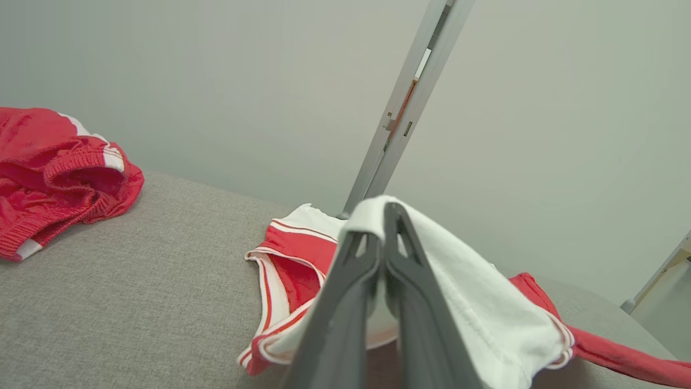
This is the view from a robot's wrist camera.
how far away is the point at [163, 162] from the camera in this shot
(in millimetres) A rough figure will do. Format: JSON
Answer:
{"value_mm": 740}
how far away is the point at [567, 101] from the camera in this shot
(in millimetres) A rough figure will do. Format: JSON
Answer:
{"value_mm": 753}
how far away is the point at [132, 258] from the camera in this shot
(in millimetres) A rough figure will do. Format: JSON
Answer:
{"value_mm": 306}
how far away is the point at [281, 65] from the camera in this shot
(in millimetres) A rough figure will do. Format: JSON
Answer:
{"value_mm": 675}
how far away is the point at [88, 196] from the camera in this shot
(in millimetres) A rough figure will do. Format: JSON
Answer:
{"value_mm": 316}
how far away is the point at [1, 160] from the camera in this shot
(in millimetres) A rough figure will do. Format: JSON
Answer:
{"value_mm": 298}
